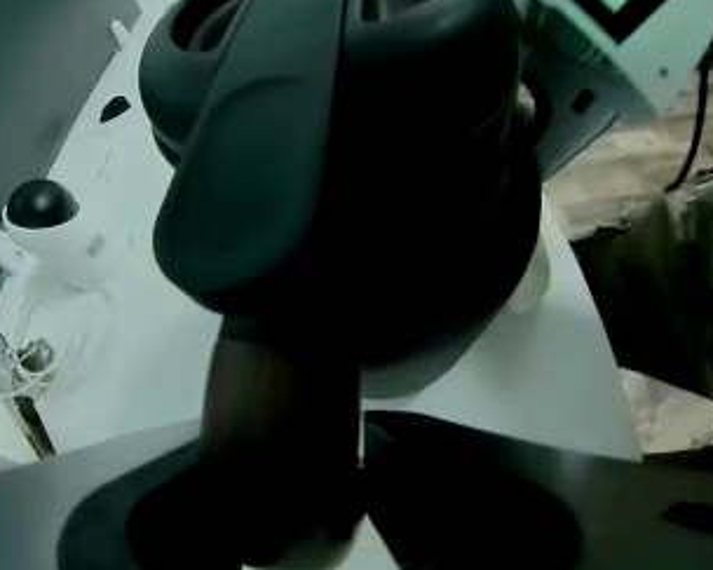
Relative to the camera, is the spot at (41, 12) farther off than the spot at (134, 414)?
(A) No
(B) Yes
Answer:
(B)
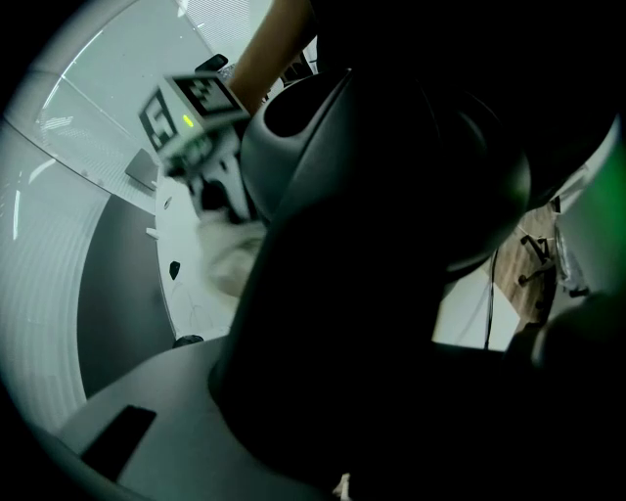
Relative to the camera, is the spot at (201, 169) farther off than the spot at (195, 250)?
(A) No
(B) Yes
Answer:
(A)
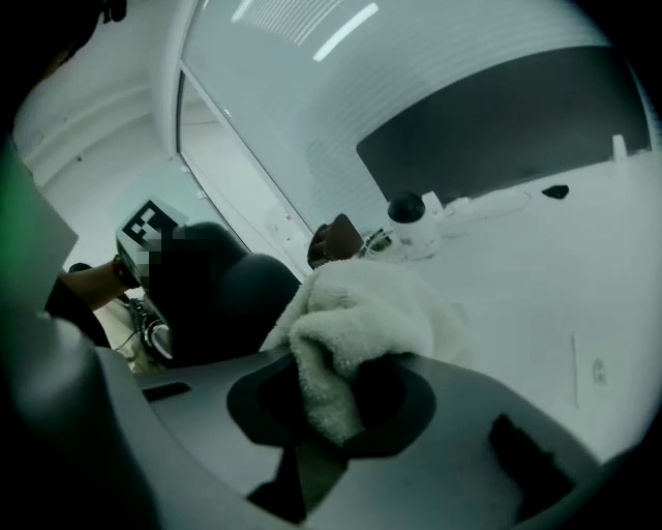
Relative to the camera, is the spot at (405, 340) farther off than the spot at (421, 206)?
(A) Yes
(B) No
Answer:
(B)
